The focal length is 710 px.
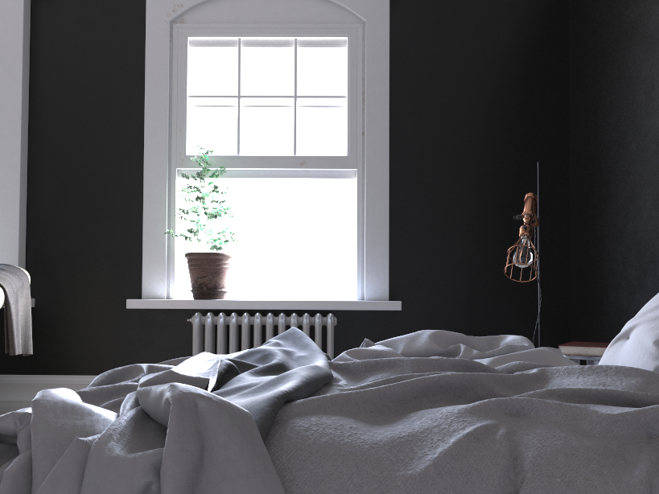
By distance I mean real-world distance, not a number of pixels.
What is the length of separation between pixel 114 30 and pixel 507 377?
4633 mm

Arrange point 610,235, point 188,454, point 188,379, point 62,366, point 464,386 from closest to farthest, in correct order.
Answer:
point 188,454 < point 188,379 < point 464,386 < point 610,235 < point 62,366

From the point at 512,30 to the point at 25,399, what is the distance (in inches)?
184

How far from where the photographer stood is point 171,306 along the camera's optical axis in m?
5.11

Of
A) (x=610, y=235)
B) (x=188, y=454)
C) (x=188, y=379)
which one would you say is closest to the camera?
(x=188, y=454)

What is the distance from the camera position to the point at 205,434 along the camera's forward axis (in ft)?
4.22

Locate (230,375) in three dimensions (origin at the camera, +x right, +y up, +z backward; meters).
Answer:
(-0.30, -0.38, -2.12)

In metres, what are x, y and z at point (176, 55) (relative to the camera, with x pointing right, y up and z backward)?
(-1.16, 1.46, -5.43)

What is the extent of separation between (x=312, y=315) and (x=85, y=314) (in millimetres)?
1738

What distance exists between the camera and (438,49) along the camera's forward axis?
18.3 ft

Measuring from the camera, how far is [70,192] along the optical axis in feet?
17.9

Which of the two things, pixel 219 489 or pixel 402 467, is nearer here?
pixel 219 489

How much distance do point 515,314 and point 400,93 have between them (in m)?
1.90

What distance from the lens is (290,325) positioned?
5.05 meters

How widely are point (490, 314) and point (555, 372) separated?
3.39 metres

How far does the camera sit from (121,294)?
5.40 metres

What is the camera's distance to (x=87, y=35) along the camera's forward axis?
5.53 m

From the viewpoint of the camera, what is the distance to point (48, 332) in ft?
17.6

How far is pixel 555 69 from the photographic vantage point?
18.4 feet

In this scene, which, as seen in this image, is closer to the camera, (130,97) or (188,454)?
(188,454)

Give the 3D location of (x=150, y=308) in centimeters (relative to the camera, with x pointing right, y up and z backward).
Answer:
(-130, -45, -511)

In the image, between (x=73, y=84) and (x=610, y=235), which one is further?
(x=73, y=84)

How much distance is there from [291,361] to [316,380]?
1.64 ft
